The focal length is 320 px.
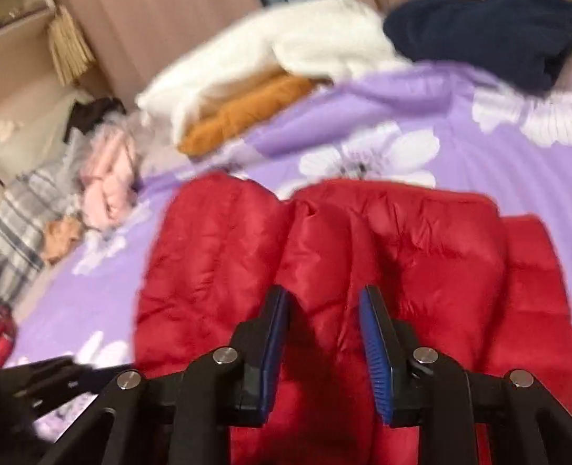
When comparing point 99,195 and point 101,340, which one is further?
point 99,195

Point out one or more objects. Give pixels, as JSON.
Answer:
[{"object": "jacket", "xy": [376, 250]}]

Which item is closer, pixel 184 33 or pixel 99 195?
pixel 99 195

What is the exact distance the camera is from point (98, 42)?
1.199m

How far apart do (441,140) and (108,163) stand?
721 millimetres

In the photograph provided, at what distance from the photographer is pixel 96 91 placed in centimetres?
138.1

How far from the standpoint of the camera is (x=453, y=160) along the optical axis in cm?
30.9

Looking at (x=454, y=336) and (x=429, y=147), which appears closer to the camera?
(x=454, y=336)

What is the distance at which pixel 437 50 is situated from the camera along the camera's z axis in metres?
0.361

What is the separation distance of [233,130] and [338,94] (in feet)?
0.627

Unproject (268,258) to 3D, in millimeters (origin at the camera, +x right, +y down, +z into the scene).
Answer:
(-7, 11, 135)

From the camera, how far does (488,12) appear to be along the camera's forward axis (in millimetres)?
286

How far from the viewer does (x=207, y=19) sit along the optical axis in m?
1.073

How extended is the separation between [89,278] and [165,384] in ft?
2.026

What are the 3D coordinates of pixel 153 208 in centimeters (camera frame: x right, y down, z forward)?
(-27.9, -4.8, 64.9)

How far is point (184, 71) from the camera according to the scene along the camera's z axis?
544 mm

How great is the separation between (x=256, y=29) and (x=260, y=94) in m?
0.134

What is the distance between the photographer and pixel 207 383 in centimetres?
7.0
